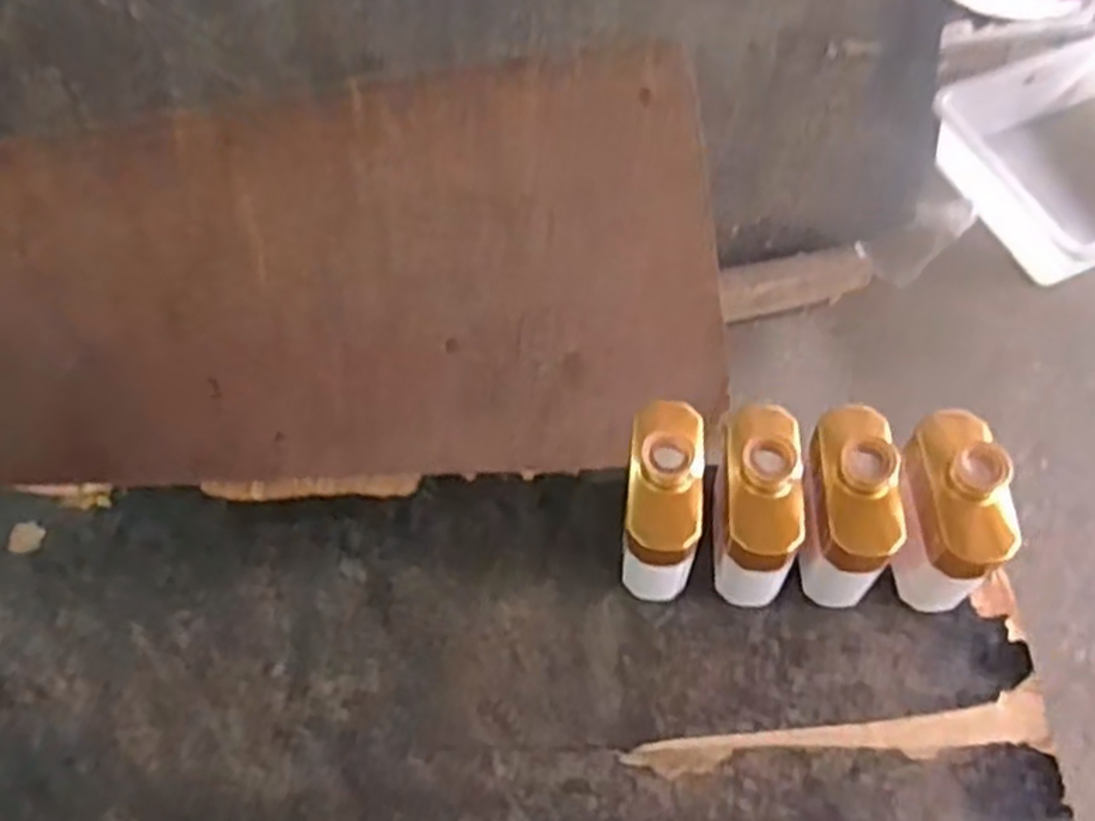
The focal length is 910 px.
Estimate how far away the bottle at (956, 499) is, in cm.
67.8
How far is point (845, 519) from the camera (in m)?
0.660
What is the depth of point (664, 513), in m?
0.670
